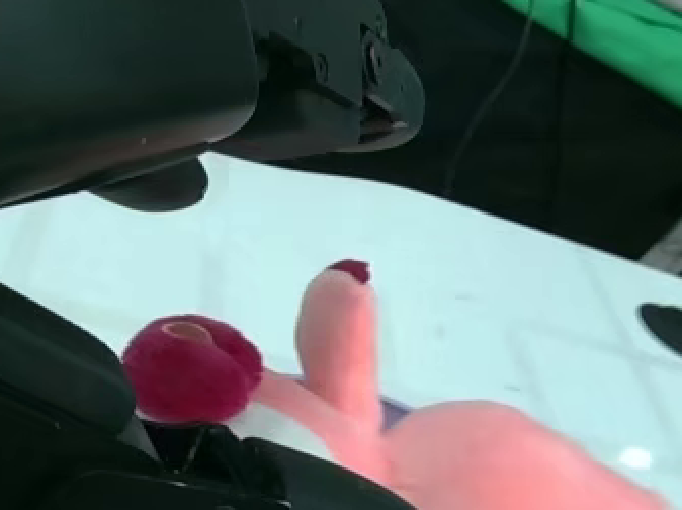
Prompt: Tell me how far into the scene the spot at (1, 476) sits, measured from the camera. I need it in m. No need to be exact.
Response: The spot at (1, 476) sits about 0.08 metres away.

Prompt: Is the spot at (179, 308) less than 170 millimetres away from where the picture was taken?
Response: No.

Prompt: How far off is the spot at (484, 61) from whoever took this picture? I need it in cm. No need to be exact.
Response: Depth: 82 centimetres.

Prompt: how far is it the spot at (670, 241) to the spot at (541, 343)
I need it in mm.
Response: Around 579 millimetres, point to point.

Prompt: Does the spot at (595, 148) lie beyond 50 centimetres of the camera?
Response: Yes.

